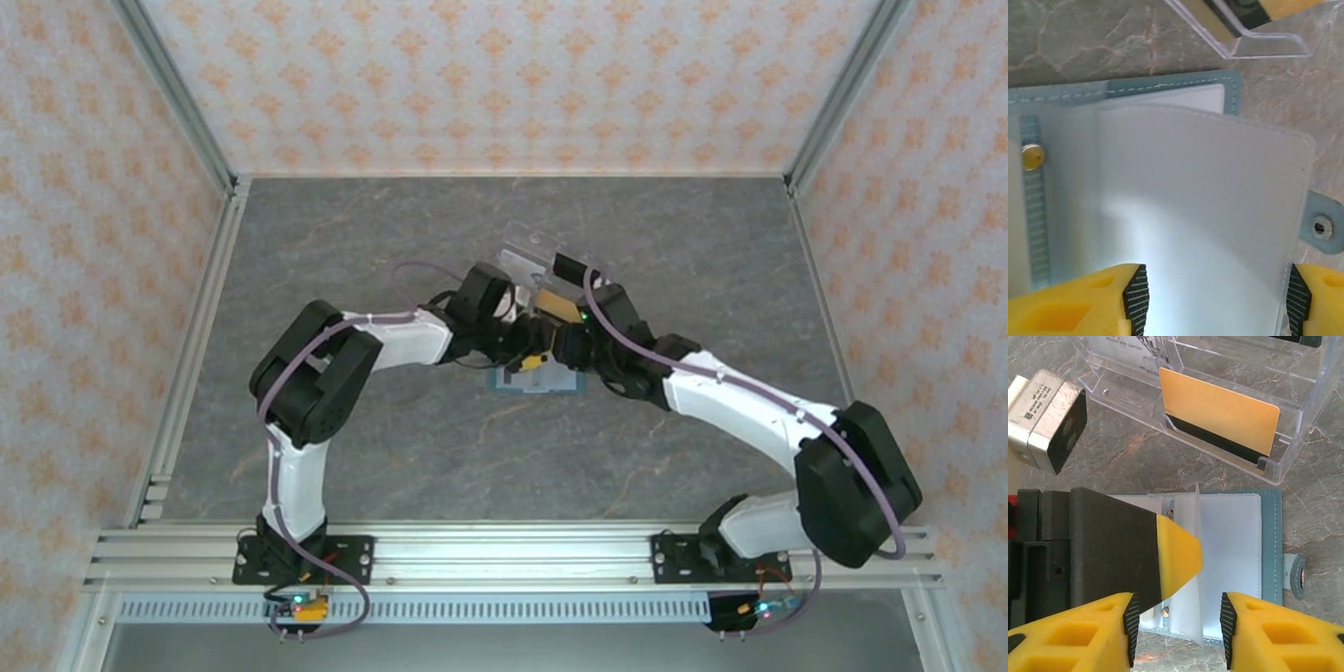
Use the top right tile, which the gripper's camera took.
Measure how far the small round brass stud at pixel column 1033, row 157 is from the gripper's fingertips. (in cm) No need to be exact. 5 cm.
